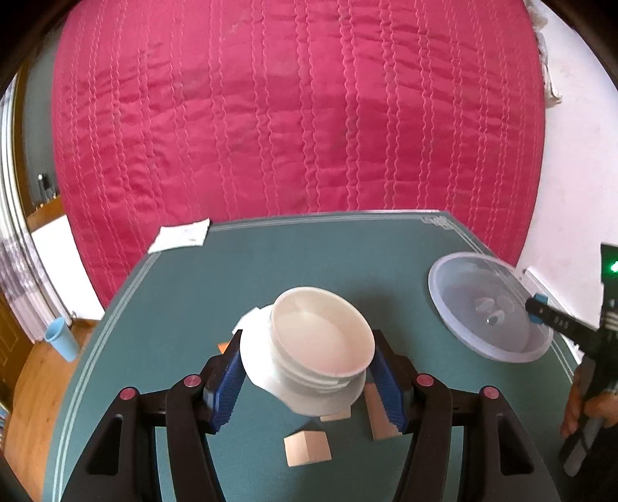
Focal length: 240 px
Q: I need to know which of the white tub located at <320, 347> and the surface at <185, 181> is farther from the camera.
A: The surface at <185, 181>.
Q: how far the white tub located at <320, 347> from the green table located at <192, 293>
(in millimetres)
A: Approx. 308 mm.
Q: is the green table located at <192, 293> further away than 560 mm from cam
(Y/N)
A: N.
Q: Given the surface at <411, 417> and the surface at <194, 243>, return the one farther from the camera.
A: The surface at <194, 243>.
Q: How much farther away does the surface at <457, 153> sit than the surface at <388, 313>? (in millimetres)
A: Approx. 220 mm.
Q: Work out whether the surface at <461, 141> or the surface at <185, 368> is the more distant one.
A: The surface at <461, 141>.
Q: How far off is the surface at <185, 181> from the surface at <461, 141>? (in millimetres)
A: Approx. 731 mm.
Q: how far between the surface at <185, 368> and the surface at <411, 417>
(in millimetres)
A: Approx. 248 mm.
